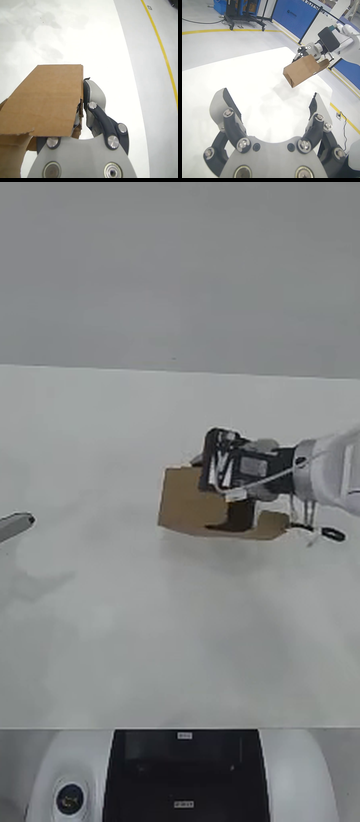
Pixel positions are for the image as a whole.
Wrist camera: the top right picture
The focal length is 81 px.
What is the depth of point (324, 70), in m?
2.460
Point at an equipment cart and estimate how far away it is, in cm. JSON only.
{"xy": [242, 15], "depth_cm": 198.3}
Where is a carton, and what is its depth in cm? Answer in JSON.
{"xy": [303, 70], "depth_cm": 29.7}
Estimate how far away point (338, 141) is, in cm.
118.7
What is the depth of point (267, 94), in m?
0.378
